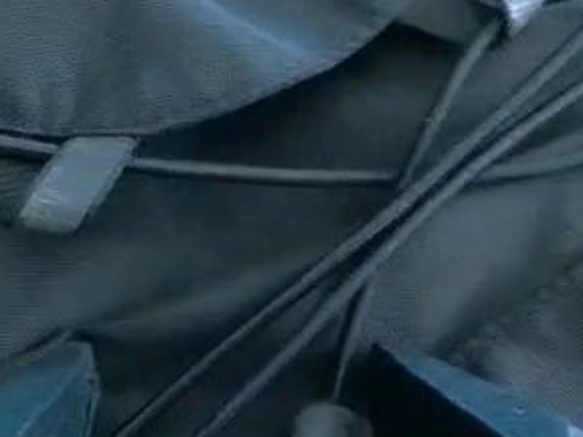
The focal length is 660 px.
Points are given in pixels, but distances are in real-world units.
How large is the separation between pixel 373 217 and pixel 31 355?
2.48 inches

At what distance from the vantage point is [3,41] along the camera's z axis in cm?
10.3

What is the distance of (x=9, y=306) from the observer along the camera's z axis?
0.10m

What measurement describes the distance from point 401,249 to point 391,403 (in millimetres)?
32

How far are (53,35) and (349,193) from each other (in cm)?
5.9

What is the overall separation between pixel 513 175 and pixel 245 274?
0.171 ft

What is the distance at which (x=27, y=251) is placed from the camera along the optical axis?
0.356ft

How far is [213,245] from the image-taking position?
11.7cm

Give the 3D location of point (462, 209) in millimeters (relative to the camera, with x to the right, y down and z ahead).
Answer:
(30, -1, 127)

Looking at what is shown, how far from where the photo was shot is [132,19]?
10.8 centimetres

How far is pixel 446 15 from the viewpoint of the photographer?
0.13 meters

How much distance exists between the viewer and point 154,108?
106 millimetres

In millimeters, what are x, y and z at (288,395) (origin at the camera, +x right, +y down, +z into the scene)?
(-1, 31, 114)

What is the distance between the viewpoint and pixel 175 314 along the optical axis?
0.364 feet

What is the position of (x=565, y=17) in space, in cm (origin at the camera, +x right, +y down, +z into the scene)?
(5.3, -3.9, 14.3)

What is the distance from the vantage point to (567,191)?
5.23 inches

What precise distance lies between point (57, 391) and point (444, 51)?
9.9cm

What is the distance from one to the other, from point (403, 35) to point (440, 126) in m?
0.02
